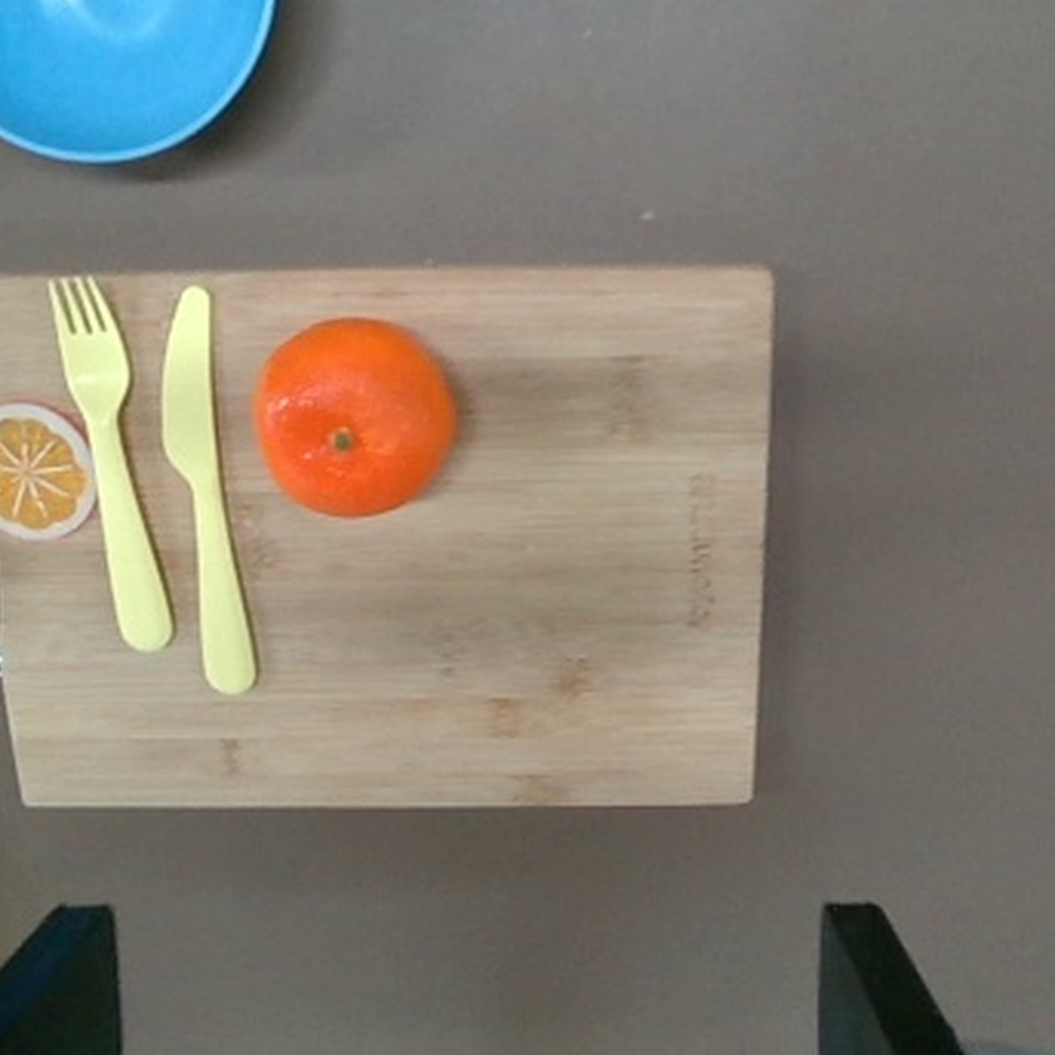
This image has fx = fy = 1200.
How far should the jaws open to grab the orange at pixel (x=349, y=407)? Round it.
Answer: 7 centimetres
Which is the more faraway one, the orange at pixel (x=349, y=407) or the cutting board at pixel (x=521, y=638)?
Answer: The cutting board sits farther back.
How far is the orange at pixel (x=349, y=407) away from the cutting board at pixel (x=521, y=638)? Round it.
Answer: Straight line: 14 centimetres.
